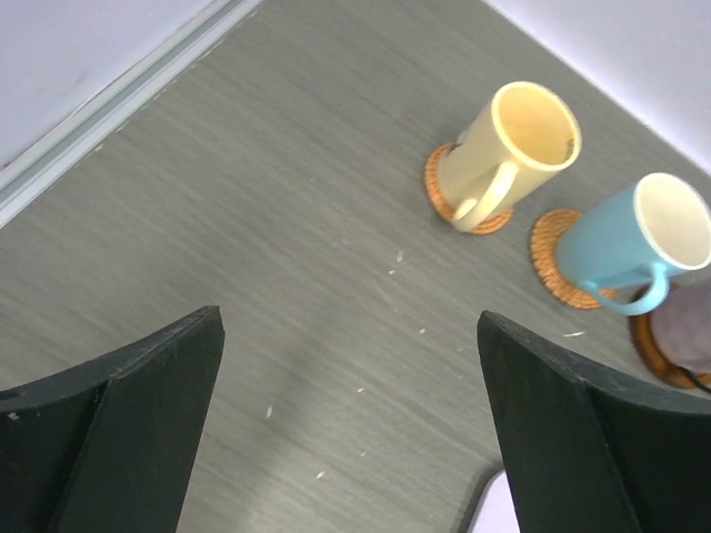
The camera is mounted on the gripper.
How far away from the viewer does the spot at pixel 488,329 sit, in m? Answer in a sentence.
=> Measured from the camera, the spot at pixel 488,329 is 0.137 m away.
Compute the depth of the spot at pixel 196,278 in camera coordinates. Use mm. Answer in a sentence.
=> The distance from the camera to the spot at pixel 196,278 is 318 mm.
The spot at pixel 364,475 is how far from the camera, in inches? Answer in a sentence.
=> The depth of the spot at pixel 364,475 is 12.2 in.
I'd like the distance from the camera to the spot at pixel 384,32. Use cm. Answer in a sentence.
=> Looking through the camera, the spot at pixel 384,32 is about 46.1 cm away.
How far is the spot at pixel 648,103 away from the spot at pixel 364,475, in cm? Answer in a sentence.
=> From the spot at pixel 648,103 to the spot at pixel 364,475 it is 56.6 cm.
